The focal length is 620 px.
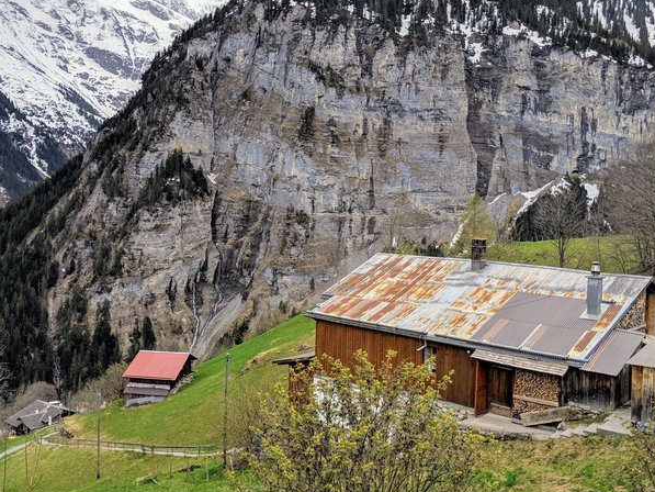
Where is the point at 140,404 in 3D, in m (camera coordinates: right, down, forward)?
(-18.14, 15.38, 59.86)

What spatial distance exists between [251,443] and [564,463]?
1085cm

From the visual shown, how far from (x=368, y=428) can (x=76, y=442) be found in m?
47.0

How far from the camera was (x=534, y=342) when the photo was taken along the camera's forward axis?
2616cm

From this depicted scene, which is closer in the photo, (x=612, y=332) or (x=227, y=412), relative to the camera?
(x=612, y=332)

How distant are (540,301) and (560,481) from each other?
1263cm

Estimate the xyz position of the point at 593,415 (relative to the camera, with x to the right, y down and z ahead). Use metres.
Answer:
(9.91, 6.32, 23.95)

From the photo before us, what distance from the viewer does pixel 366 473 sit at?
8819 mm

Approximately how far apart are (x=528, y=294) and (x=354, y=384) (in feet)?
71.4

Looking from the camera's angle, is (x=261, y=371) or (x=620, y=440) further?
(x=261, y=371)

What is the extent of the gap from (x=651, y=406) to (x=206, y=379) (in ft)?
145

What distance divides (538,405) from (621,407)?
2.97 meters

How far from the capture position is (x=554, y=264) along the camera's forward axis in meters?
62.9

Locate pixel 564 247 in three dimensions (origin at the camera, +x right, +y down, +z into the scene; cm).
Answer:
(2298, 12, 6128)

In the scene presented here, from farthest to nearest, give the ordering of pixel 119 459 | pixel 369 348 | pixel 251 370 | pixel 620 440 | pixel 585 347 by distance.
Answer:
1. pixel 251 370
2. pixel 119 459
3. pixel 369 348
4. pixel 585 347
5. pixel 620 440

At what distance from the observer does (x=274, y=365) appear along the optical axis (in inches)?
1775

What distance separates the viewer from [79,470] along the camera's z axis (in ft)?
132

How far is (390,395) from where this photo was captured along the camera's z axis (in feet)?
30.9

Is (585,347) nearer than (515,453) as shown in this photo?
No

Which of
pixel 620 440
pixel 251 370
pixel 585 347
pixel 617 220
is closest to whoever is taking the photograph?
pixel 620 440

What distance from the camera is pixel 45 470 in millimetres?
42136

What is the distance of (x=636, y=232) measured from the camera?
48.9 meters

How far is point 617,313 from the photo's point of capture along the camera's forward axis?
87.5 ft
